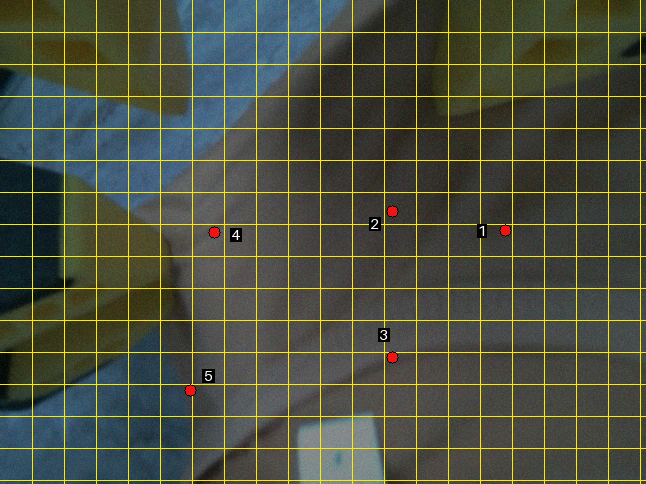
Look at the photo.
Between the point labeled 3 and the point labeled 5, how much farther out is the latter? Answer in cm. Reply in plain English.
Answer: The point labeled 5 is 7.6 cm farther back.
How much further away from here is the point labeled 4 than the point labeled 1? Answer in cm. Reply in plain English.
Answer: Around 4.2 cm, I think.
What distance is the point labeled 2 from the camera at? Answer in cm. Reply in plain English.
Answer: It's roughly 10.3 cm from the lens.
